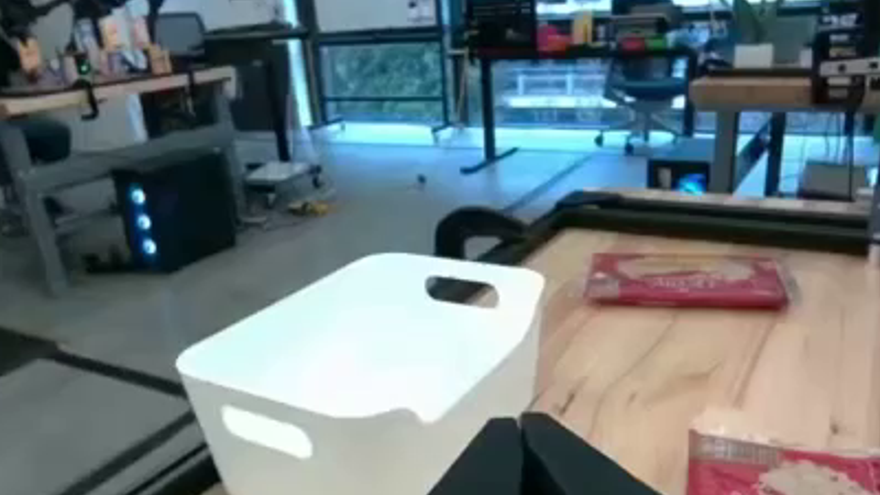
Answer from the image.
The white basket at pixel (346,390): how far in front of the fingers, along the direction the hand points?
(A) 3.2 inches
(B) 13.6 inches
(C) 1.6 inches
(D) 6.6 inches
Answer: B
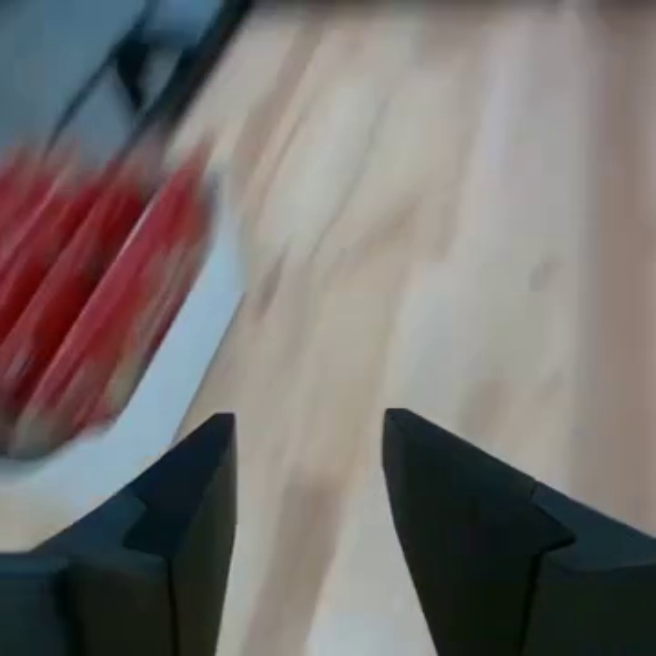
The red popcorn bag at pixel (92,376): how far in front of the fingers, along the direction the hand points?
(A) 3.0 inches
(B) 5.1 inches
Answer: B
